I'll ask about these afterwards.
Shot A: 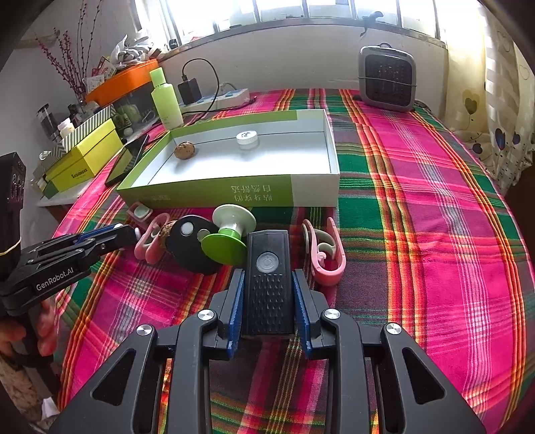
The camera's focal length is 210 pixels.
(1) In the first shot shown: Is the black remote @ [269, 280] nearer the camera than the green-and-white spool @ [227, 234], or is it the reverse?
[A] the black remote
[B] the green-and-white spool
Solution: A
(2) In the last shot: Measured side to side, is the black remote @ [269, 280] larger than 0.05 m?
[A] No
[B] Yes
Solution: A
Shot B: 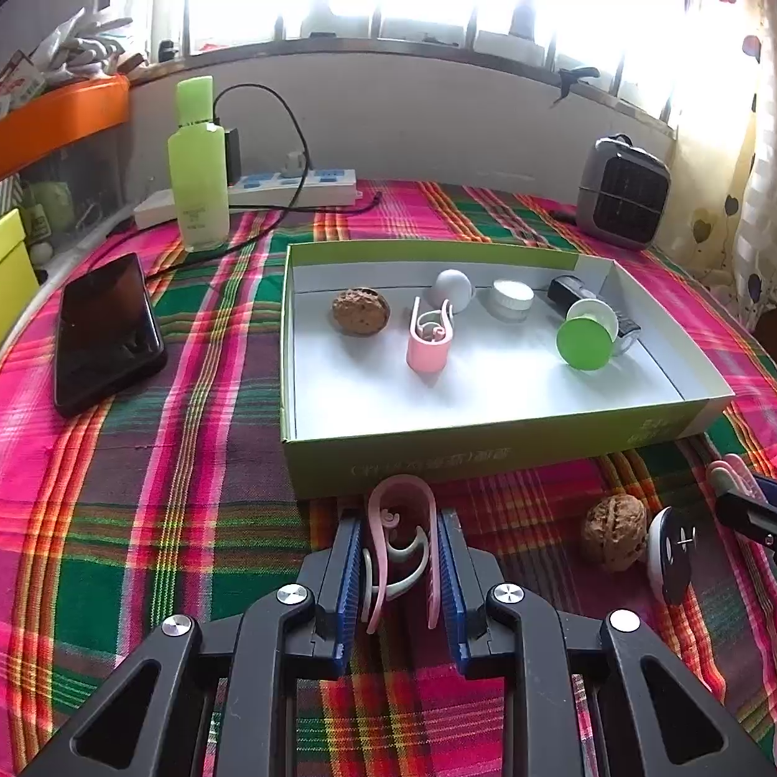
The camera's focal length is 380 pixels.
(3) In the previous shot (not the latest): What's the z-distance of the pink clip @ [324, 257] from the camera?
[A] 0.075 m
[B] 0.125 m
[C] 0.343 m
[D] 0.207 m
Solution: B
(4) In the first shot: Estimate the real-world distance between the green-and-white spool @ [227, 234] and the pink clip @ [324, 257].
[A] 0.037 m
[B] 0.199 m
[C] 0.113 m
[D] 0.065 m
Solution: D
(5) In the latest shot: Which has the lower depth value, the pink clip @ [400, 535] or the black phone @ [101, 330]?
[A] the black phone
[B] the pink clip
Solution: B
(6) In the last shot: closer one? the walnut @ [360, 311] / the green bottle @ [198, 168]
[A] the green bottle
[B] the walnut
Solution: B
